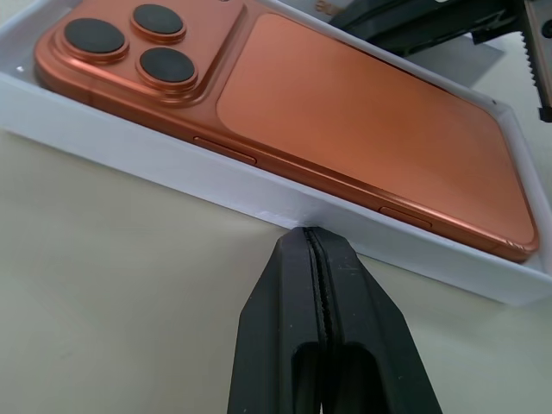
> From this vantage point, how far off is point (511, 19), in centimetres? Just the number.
13.2
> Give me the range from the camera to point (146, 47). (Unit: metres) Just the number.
0.090
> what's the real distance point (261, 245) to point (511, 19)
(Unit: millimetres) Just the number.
134
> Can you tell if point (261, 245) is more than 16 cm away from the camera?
nope
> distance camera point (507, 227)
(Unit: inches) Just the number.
4.0
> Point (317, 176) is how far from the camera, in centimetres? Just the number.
8.9
